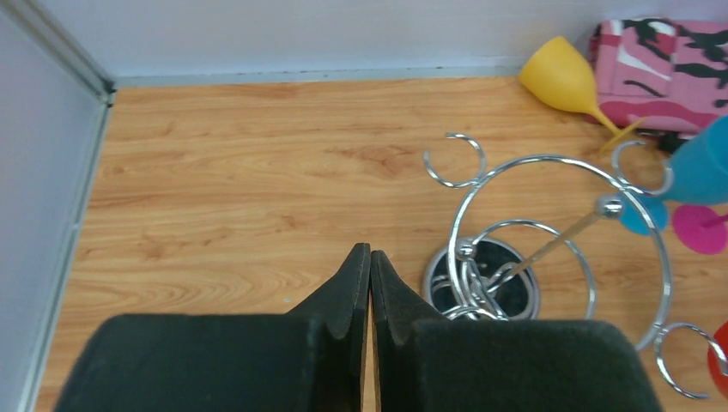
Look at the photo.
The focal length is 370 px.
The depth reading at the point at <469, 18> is 54.1 centimetres.
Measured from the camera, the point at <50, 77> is 52.7 centimetres away.
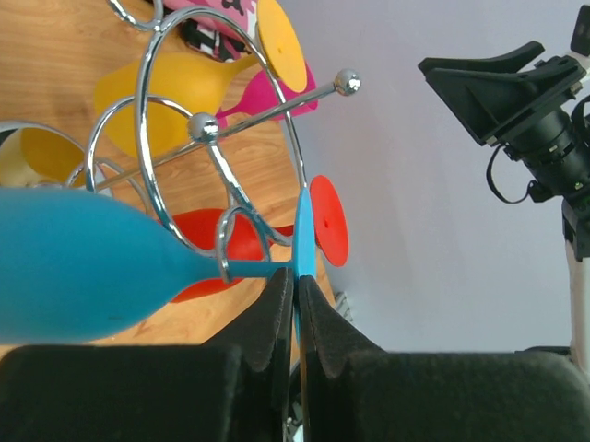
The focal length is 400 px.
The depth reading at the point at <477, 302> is 85.5 centimetres.
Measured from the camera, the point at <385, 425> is 2.9 centimetres away.
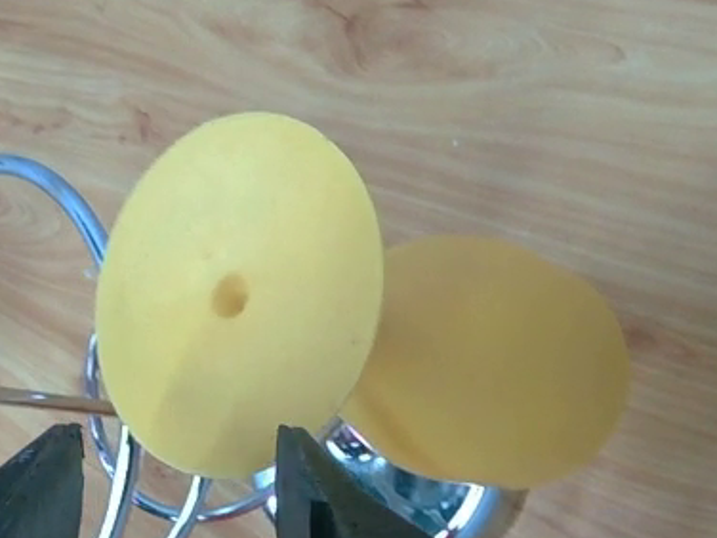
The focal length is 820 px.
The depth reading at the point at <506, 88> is 41.7 centimetres.
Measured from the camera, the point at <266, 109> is 48.9 centimetres away.
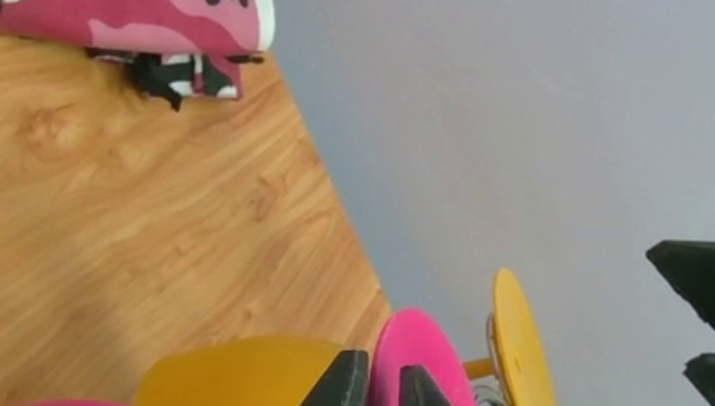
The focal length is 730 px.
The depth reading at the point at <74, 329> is 40.1 centimetres.
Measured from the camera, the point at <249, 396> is 31.5 centimetres away.
